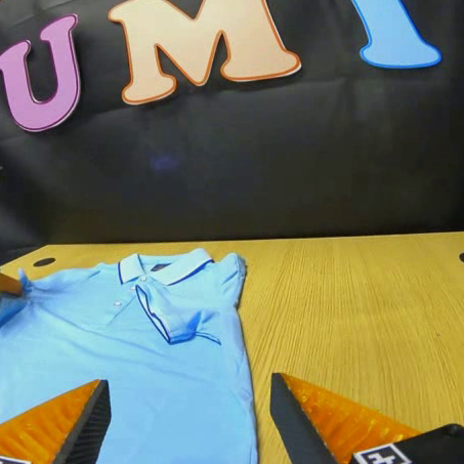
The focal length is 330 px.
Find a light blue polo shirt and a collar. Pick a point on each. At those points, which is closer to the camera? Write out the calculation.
Light blue polo shirt: at (130, 322), depth ≈ 39.9 cm
Collar: at (194, 260), depth ≈ 55.5 cm
Compare the depths: 39.9 < 55.5
Answer: light blue polo shirt
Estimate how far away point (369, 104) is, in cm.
47.1
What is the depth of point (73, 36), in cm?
59.2
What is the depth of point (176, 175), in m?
0.654
